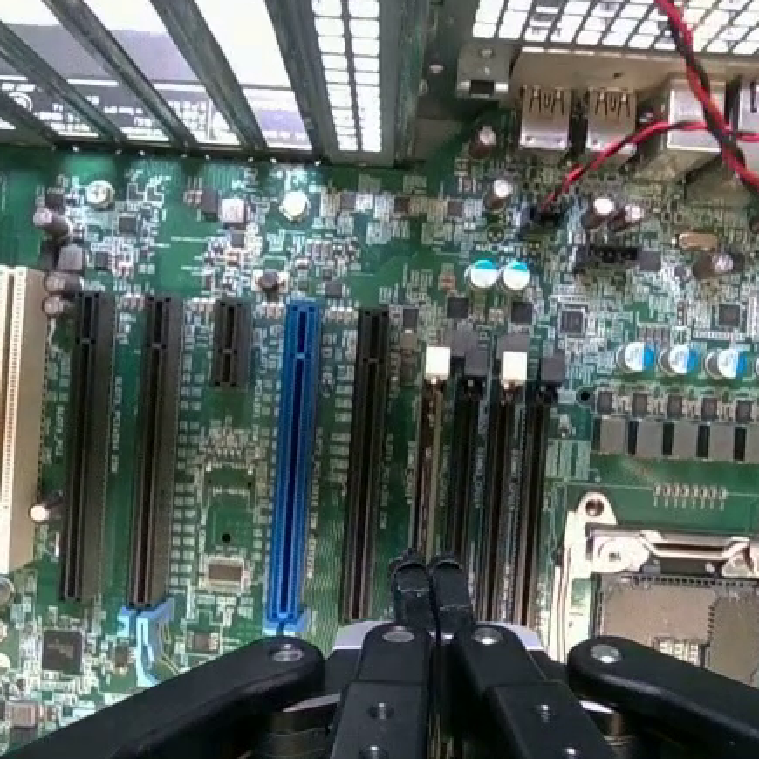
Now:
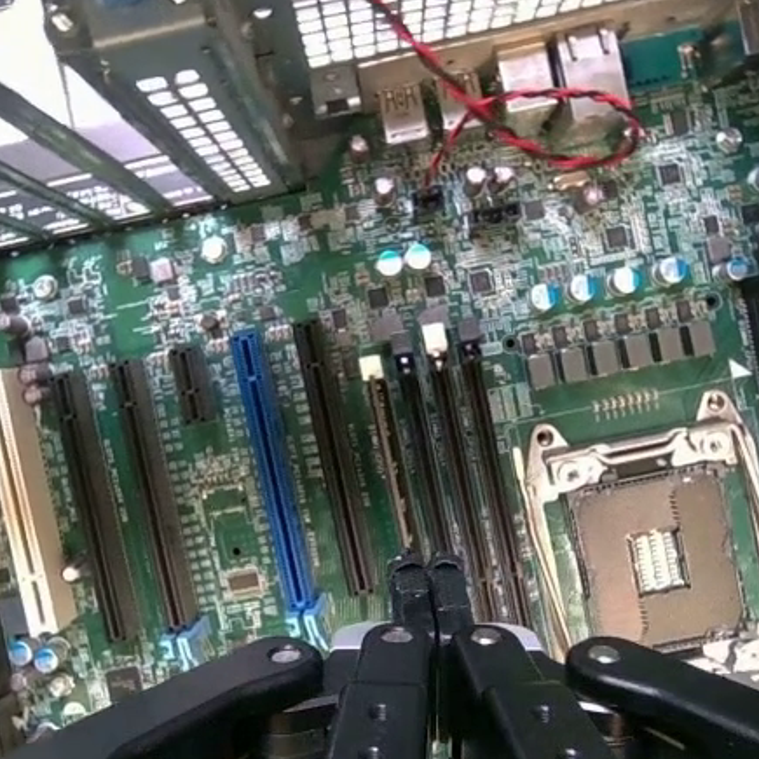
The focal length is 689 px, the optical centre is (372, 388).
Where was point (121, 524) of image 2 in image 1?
[109, 473]
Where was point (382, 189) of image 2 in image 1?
[500, 191]
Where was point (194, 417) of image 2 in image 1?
[224, 380]
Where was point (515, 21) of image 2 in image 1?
[707, 50]
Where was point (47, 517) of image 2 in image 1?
[31, 443]
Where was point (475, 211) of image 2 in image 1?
[589, 245]
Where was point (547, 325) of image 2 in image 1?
[629, 388]
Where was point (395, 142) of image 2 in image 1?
[527, 145]
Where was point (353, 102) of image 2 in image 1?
[500, 87]
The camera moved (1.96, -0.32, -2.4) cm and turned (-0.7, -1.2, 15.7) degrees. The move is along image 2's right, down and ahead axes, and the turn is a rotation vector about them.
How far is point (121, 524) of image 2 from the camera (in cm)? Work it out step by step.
Same point in image 1: (109, 473)
Lens distortion: small
With the camera's turn undone = (109, 473) rotated by (0.7, 1.2, -15.7) degrees = (157, 529)
Disparity in x = 157 - 121 = 36 px
Pixels from centre = 157 - 372 = -215 px
Depth = (focal length * move right - pixels from centre * move ahead) / disparity = (689 * 1.96 - (-215) * (-2.4)) / 36 = (1350.44 - 516) / 36 = 834.44 / 36 = 23.2 cm
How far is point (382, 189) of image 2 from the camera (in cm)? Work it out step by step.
Same point in image 1: (500, 191)
Lens distortion: small
With the camera's turn undone = (500, 191) rotated by (0.7, 1.2, -15.7) degrees = (456, 152)
Disparity in x = 456 - 382 = 74 px
Pixels from centre = 456 - 372 = 84 px
Depth = (focal length * move right - pixels from centre * move ahead) / disparity = (689 * 1.96 - 84 * (-2.4)) / 74 = (1350.44 - (-201.6)) / 74 = 1552.04 / 74 = 21.0 cm
